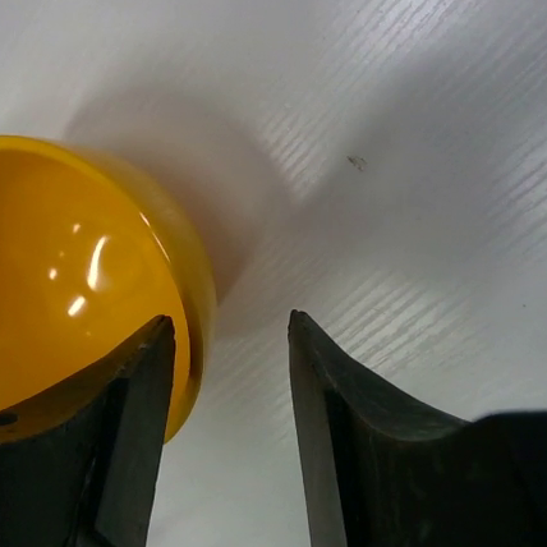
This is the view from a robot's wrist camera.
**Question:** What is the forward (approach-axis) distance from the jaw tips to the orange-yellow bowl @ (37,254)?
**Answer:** The orange-yellow bowl @ (37,254) is 4.4 centimeters ahead.

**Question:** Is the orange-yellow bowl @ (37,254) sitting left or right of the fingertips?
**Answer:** My answer: left.

